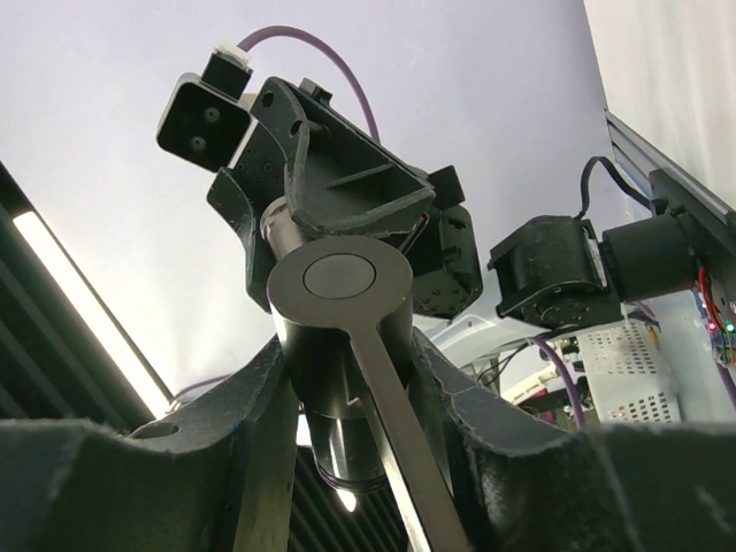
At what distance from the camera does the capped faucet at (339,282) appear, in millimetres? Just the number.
99

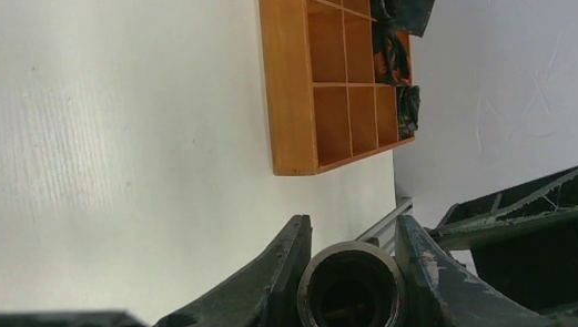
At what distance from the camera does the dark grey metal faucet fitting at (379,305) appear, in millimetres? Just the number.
114

